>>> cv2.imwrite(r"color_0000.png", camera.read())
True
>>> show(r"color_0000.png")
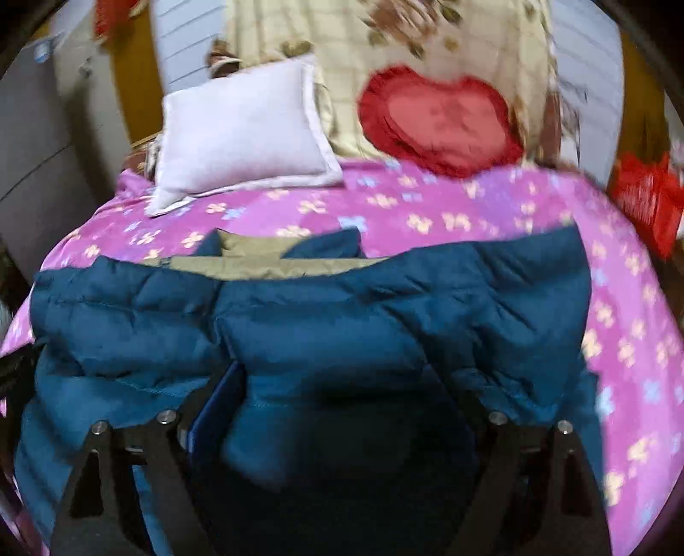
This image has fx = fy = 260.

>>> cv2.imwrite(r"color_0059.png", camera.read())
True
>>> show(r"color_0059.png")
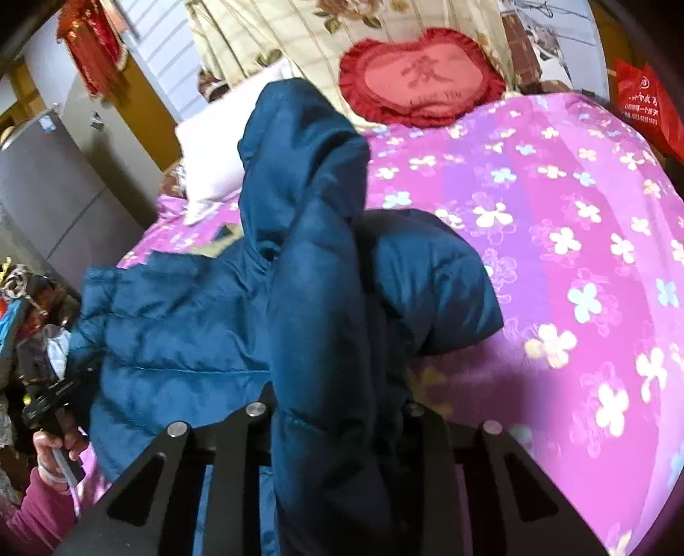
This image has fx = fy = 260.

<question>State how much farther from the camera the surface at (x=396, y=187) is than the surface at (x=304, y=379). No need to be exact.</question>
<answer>About 0.26 metres</answer>
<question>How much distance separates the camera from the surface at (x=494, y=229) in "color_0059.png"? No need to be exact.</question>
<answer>About 0.22 metres</answer>
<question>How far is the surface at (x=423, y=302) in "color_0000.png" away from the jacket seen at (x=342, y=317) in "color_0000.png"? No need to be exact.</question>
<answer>About 0.04 metres</answer>
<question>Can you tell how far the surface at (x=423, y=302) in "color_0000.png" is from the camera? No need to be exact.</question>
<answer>About 0.11 metres</answer>
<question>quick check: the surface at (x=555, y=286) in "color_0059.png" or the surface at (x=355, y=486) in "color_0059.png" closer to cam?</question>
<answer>The surface at (x=355, y=486) in "color_0059.png"</answer>
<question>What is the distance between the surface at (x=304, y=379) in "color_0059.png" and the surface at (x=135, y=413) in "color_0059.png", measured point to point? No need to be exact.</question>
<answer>About 0.22 metres</answer>
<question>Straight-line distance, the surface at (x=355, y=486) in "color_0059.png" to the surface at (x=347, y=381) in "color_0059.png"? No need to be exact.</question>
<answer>About 0.03 metres</answer>
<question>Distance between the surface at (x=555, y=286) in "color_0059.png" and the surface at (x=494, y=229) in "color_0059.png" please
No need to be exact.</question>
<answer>About 0.09 metres</answer>
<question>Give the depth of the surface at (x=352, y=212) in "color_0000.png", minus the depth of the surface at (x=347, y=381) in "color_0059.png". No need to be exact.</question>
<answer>0.29 metres</answer>
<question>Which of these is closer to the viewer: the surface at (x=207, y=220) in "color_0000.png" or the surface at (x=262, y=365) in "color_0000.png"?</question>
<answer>The surface at (x=262, y=365) in "color_0000.png"</answer>
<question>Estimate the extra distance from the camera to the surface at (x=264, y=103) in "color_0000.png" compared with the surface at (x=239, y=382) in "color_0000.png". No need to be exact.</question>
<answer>About 0.34 metres</answer>
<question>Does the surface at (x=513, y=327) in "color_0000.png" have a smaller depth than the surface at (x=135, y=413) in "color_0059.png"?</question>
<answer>Yes</answer>
